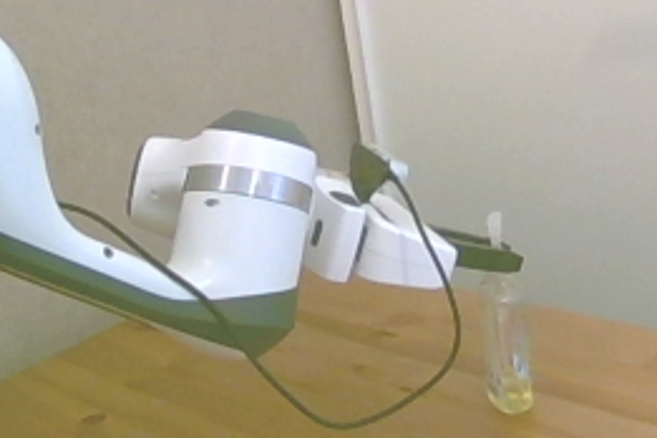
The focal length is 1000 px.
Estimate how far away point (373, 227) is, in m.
0.79
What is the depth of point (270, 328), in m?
0.70
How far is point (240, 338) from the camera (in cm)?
69.7
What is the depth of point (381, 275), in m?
0.79
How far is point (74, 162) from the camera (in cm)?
59.4
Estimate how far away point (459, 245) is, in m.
0.88
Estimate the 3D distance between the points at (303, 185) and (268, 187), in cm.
3.2
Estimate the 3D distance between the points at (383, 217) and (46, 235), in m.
0.34
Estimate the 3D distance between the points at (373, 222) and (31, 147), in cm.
30.0
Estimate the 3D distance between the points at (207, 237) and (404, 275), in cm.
16.8
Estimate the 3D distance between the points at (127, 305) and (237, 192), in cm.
11.3
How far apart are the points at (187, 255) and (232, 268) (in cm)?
3.7
